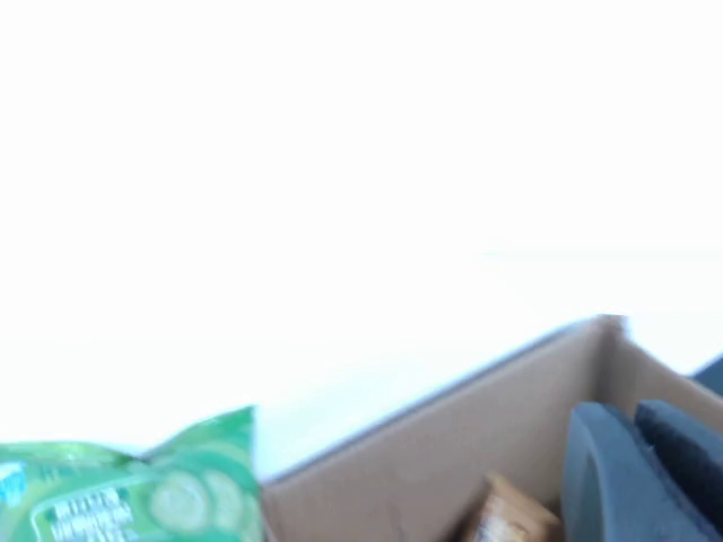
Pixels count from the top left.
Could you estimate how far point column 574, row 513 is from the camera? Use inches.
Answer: about 4.2 inches
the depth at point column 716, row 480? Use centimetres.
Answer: about 8.8 centimetres
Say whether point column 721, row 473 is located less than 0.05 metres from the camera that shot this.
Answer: no
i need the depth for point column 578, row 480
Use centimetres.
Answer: about 10.4 centimetres
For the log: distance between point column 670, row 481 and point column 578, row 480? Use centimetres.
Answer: about 2.0 centimetres
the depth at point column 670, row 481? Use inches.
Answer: about 3.4 inches
